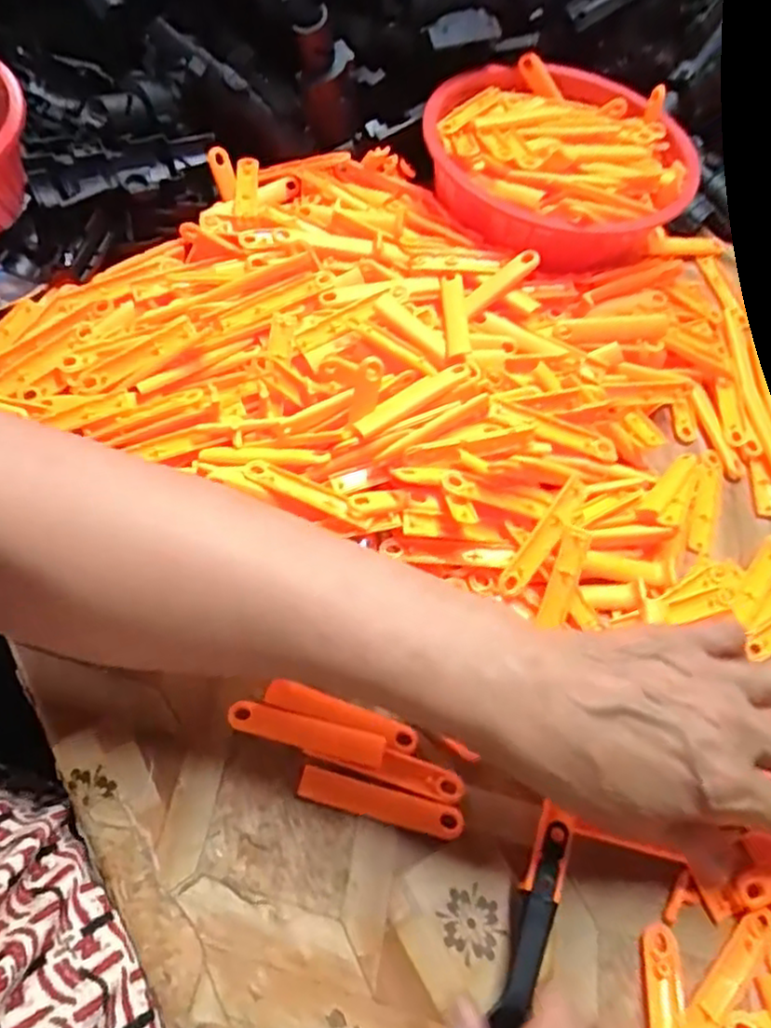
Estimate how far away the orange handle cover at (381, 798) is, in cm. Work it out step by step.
Edge pixels: (299, 779), (464, 828)
Physical size ≈ 7.8 cm
Size in the image = √((464 - 299)² + (828 - 779)²) = 172 px
Focal length ≈ 670 px
Distance from the camera = focal length × physical size / size in the image = 670 × 7.8 / 172 = 30.4 cm
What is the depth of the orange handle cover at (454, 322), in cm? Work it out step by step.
Edge pixels: (451, 277), (459, 358)
Physical size ≈ 4.9 cm
Size in the image = √((459 - 451)² + (358 - 277)²) = 81 px
Distance from the camera = focal length × physical size / size in the image = 670 × 4.9 / 81 = 40.5 cm
